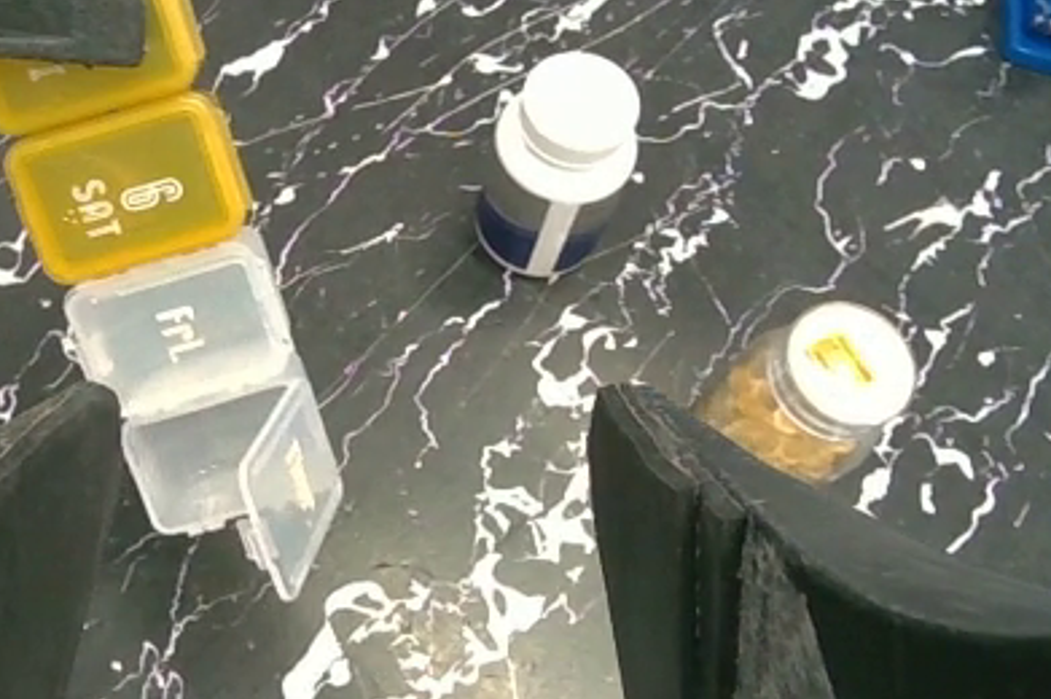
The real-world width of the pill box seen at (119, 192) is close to 2.8 centimeters.
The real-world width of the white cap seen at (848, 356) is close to 3.7 centimeters.
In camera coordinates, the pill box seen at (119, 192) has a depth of 19.6 centimeters.
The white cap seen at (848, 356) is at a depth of 30.8 centimeters.
